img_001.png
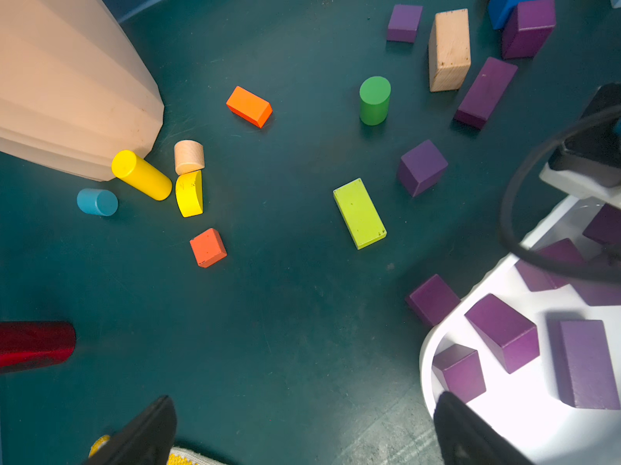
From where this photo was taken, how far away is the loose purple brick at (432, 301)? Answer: 212 mm
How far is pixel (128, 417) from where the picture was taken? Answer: 260 mm
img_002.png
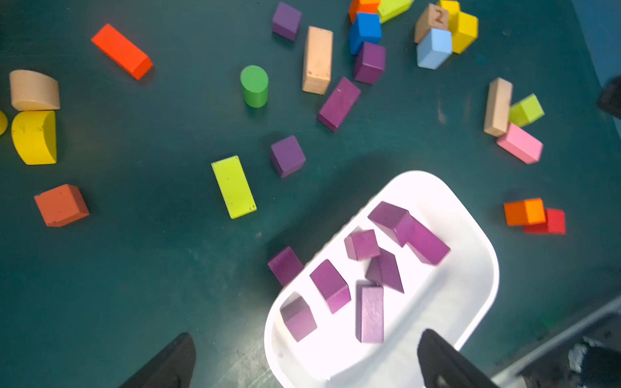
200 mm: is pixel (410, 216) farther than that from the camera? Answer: yes
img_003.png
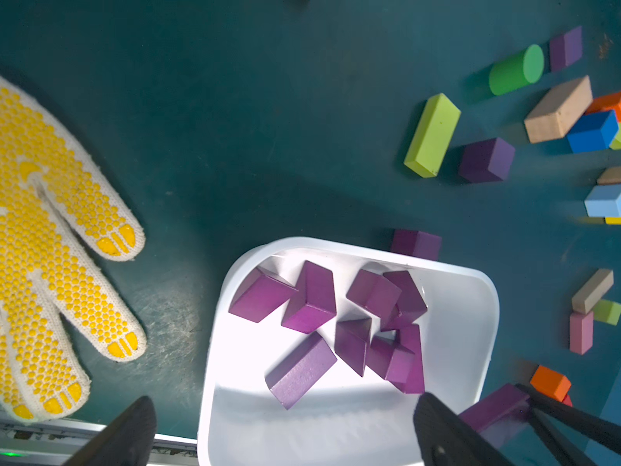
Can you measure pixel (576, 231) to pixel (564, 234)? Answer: 27 mm
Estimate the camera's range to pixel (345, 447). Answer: 229 mm
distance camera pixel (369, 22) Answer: 229 mm
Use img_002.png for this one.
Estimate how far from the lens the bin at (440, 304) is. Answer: 271 mm
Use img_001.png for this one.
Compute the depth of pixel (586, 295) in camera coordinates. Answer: 210 mm
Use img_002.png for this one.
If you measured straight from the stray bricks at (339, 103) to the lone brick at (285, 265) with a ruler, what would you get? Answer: 192 mm
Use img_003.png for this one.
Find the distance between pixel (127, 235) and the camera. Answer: 158 mm
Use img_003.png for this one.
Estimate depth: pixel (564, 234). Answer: 395 mm
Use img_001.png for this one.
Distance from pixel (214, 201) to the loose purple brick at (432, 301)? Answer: 246 mm
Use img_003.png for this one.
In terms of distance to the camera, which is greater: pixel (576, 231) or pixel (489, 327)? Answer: pixel (576, 231)
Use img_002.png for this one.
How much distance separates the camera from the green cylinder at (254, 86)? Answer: 249 mm
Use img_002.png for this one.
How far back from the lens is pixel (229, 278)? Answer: 244 mm
